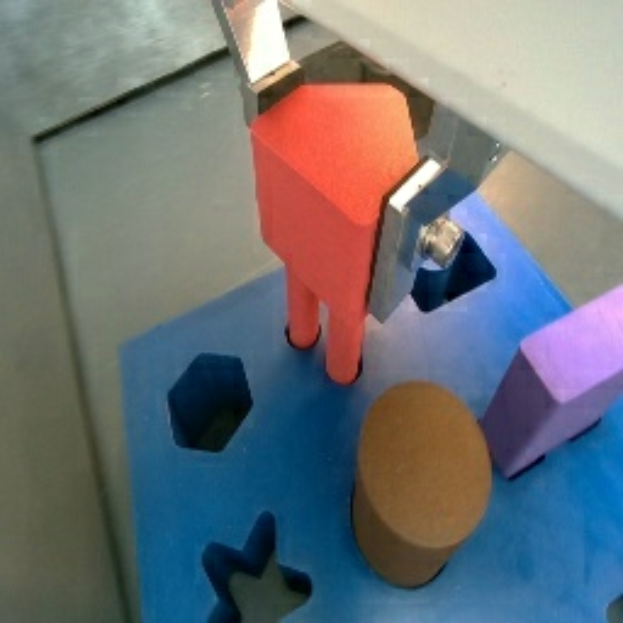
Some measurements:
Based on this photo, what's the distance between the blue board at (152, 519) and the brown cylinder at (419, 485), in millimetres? 114
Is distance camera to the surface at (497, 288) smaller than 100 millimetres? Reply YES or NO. NO
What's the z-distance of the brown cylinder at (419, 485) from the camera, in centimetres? 11.4
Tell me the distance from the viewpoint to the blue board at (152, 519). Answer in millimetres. 162
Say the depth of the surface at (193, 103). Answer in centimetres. 41.0
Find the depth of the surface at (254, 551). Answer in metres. 0.158
